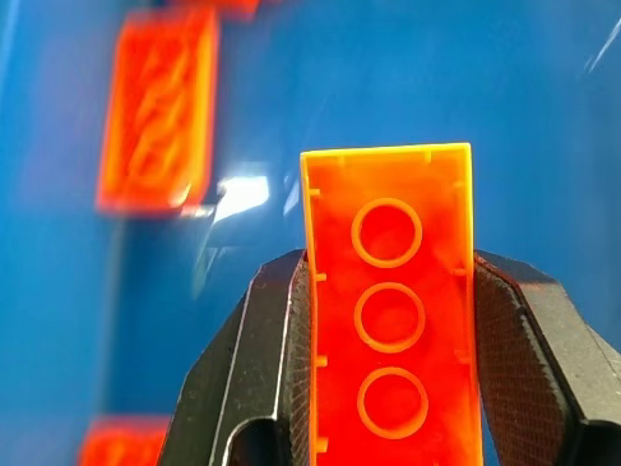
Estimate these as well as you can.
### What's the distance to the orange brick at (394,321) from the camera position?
About 9.3 centimetres

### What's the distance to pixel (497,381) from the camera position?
About 7.9 centimetres

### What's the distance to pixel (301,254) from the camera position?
About 9.7 centimetres

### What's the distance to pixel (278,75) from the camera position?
About 18.2 centimetres

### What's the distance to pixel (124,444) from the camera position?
About 13.4 centimetres

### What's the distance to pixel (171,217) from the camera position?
About 16.5 centimetres

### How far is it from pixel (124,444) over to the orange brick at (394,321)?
About 8.7 centimetres

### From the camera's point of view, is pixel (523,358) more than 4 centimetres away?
Yes

